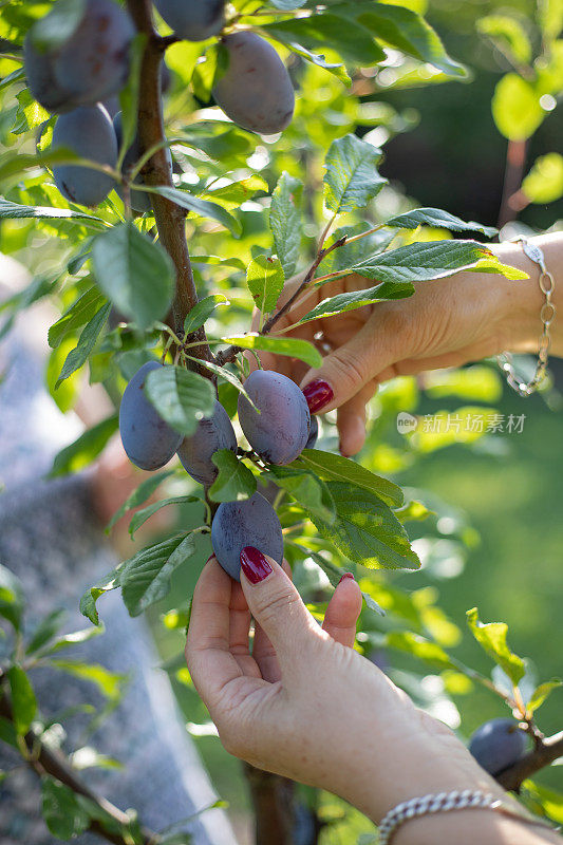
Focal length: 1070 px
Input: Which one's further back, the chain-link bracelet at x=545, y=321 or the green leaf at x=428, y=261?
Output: The chain-link bracelet, I'd say.
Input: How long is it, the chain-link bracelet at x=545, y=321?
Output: I'd say 7.6 centimeters.
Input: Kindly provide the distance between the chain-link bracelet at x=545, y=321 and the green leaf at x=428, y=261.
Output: About 17.5 centimeters, straight-line.
